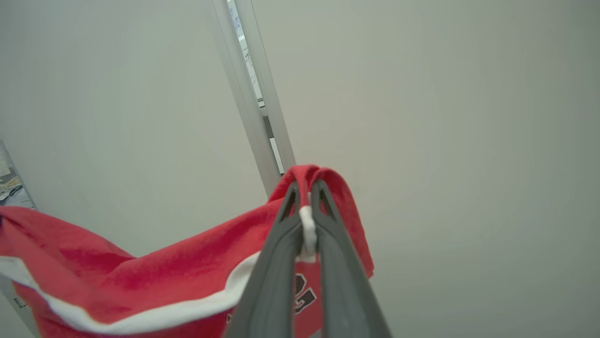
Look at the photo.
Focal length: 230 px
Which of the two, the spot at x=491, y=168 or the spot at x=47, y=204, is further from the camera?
the spot at x=47, y=204
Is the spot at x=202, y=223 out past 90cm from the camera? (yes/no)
no
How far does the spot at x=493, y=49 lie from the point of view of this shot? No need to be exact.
32cm
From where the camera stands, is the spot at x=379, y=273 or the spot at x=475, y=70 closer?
the spot at x=475, y=70
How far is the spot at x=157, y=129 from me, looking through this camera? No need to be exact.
52cm
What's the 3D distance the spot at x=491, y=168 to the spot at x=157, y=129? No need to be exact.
65cm
